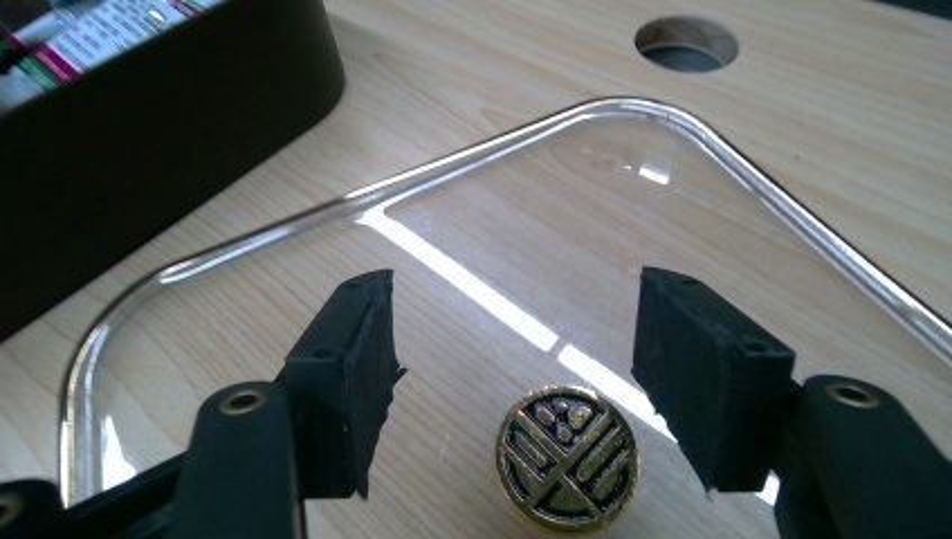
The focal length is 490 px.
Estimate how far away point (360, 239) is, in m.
0.187
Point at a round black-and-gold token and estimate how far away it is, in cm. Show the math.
Position in the image: (566, 450)
Edges: (515, 407), (618, 510)
Apparent size = √((618 − 515)² + (510 − 407)²) = 146 px
Actual size ≈ 3.1 cm
Distance = focal length × actual size ÷ apparent size = 490 × 3.1 ÷ 146 = 10.4 cm
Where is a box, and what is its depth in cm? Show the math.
Position in the image: (126, 144)
Edges: (92, 70), (187, 210)
Apparent size = √((187 − 92)² + (210 − 70)²) = 169 px
Actual size ≈ 6.0 cm
Distance = focal length × actual size ÷ apparent size = 490 × 6.0 ÷ 169 = 17.4 cm
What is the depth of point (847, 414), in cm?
6.1
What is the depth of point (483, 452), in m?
0.140
